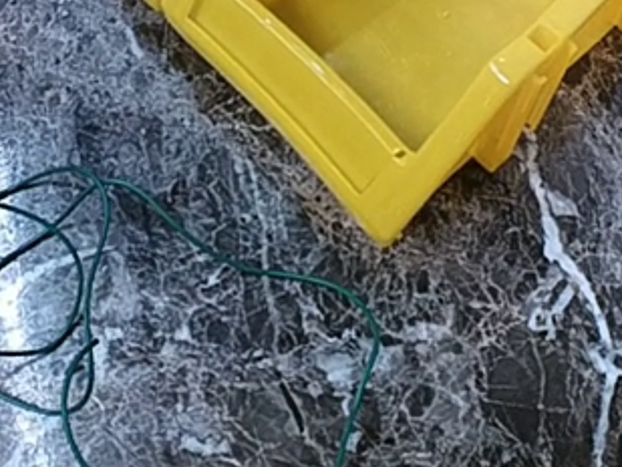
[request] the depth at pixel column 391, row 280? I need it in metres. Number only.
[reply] 0.228
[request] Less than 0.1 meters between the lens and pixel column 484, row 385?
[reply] Nope
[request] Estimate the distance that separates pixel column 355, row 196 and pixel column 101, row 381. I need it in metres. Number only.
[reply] 0.104
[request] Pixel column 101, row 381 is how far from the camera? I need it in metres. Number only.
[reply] 0.221
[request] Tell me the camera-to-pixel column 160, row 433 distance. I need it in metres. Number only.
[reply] 0.214
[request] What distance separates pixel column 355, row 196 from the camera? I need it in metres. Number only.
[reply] 0.203
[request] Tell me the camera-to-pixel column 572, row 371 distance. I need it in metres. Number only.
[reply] 0.214
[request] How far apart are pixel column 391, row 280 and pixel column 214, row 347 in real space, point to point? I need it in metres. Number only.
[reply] 0.062
